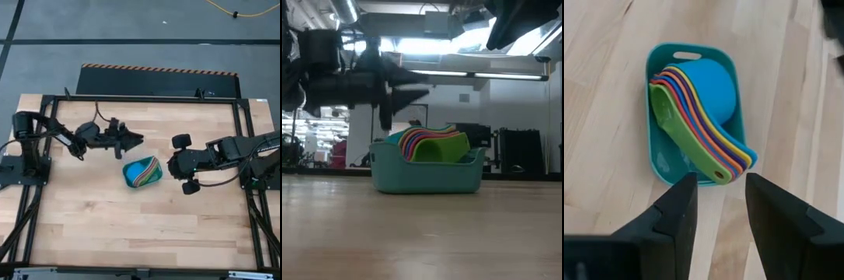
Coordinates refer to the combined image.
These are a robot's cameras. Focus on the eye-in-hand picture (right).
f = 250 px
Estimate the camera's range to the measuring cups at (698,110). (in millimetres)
241

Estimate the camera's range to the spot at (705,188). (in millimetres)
318

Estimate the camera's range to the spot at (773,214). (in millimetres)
75

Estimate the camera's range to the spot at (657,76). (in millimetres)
274

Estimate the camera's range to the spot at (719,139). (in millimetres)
239

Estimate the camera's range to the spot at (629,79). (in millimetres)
306

